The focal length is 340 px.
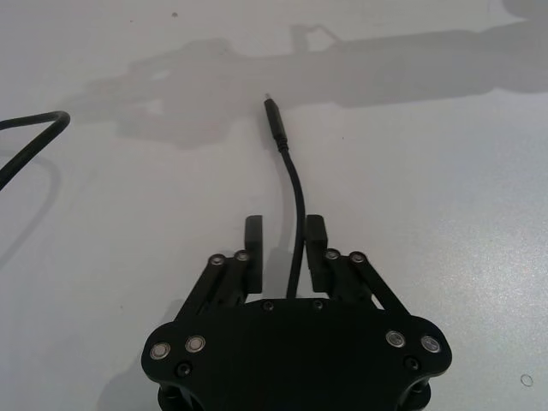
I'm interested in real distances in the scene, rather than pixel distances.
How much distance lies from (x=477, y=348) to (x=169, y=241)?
7.42 inches

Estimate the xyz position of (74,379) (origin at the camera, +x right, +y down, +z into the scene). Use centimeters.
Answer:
(-10.6, 9.3, 17.9)

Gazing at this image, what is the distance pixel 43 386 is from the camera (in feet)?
0.581

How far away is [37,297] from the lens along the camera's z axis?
0.201 m

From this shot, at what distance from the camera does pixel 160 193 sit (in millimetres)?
234

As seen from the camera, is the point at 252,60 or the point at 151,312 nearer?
the point at 151,312

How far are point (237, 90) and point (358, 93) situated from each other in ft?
0.314

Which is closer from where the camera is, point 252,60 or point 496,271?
point 496,271

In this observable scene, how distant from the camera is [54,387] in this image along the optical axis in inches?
6.96

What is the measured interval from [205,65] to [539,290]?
28.5cm

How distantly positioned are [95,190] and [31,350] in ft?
0.346

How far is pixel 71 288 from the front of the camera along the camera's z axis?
0.673 feet

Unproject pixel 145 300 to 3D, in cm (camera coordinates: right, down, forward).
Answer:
(-7.7, 5.6, 20.1)

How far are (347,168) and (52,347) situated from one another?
0.686 feet

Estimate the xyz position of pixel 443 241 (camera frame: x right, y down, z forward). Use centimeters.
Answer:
(10.5, 2.2, 20.7)

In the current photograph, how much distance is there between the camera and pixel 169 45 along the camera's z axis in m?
0.296

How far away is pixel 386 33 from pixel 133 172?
0.790ft

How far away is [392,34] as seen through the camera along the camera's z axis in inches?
11.42

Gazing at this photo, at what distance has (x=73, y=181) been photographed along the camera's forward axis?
0.240m

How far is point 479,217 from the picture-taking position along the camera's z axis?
218mm
